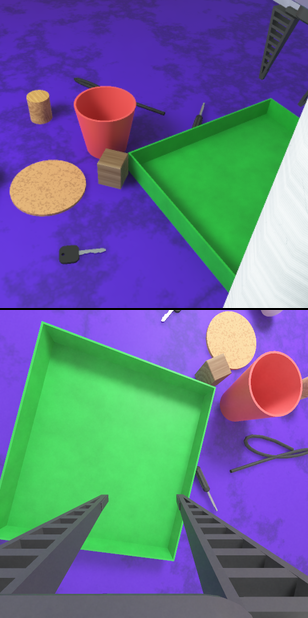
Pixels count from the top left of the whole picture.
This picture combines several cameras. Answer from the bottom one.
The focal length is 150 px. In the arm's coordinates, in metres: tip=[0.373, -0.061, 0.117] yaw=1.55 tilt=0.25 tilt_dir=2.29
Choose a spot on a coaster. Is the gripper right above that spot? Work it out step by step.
Coaster: at (231, 339)
Going straight down, the gripper lands at: (133, 478)
Error right in the image ≈ 0.183 m
Error up in the image ≈ 0.255 m
Image right, in the arm's axes = (cos(yaw), sin(yaw)) = (cos(1.55), sin(1.55)) = (0.021, 1.000)
Image up, in the arm's axes = (-sin(yaw), cos(yaw)) = (-1.000, 0.021)
Move = error right × image right + error up × image up = 0.183 × (0.021, 1.000) + 0.255 × (-1.000, 0.021) = (-0.251, 0.188) m
Goal = tip + move = (0.373, -0.061) + (-0.251, 0.188) = (0.122, 0.127) m
Length of the move = √((-0.251)² + 0.188²) = 0.314 m
Lined up (within 0.02 m)? 0.314 ≥ 0.02, so no
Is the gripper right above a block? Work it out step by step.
Block: at (214, 370)
Going straight down, the gripper lands at: (133, 478)
Error right in the image ≈ 0.123 m
Error up in the image ≈ 0.170 m
Image right, in the arm's axes = (cos(yaw), sin(yaw)) = (cos(1.55), sin(1.55)) = (0.021, 1.000)
Image up, in the arm's axes = (-sin(yaw), cos(yaw)) = (-1.000, 0.021)
Move = error right × image right + error up × image up = 0.123 × (0.021, 1.000) + 0.170 × (-1.000, 0.021) = (-0.167, 0.127) m
Goal = tip + move = (0.373, -0.061) + (-0.167, 0.127) = (0.206, 0.066) m
Length of the move = √((-0.167)² + 0.127²) = 0.210 m
Lined up (within 0.02 m)? 0.210 ≥ 0.02, so no
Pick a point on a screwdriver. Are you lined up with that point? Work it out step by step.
Screwdriver: at (205, 484)
Going straight down, the gripper lands at: (133, 478)
Error right in the image ≈ 0.125 m
Error up in the image ≈ -0.014 m
Image right, in the arm's axes = (cos(yaw), sin(yaw)) = (cos(1.55), sin(1.55)) = (0.021, 1.000)
Image up, in the arm's axes = (-sin(yaw), cos(yaw)) = (-1.000, 0.021)
Move = error right × image right + error up × image up = 0.125 × (0.021, 1.000) + (-0.014) × (-1.000, 0.021) = (0.017, 0.125) m
Goal = tip + move = (0.373, -0.061) + (0.017, 0.125) = (0.390, 0.064) m
Length of the move = √(0.017² + 0.125²) = 0.126 m
Lined up (within 0.02 m)? 0.126 ≥ 0.02, so no
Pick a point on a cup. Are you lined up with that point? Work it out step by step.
Cup: at (267, 389)
Going straight down, the gripper lands at: (133, 478)
Error right in the image ≈ 0.224 m
Error up in the image ≈ 0.151 m
Image right, in the arm's axes = (cos(yaw), sin(yaw)) = (cos(1.55), sin(1.55)) = (0.021, 1.000)
Image up, in the arm's axes = (-sin(yaw), cos(yaw)) = (-1.000, 0.021)
Move = error right × image right + error up × image up = 0.224 × (0.021, 1.000) + 0.151 × (-1.000, 0.021) = (-0.146, 0.227) m
Goal = tip + move = (0.373, -0.061) + (-0.146, 0.227) = (0.227, 0.166) m
Length of the move = √((-0.146)² + 0.227²) = 0.270 m
Lined up (within 0.02 m)? 0.270 ≥ 0.02, so no
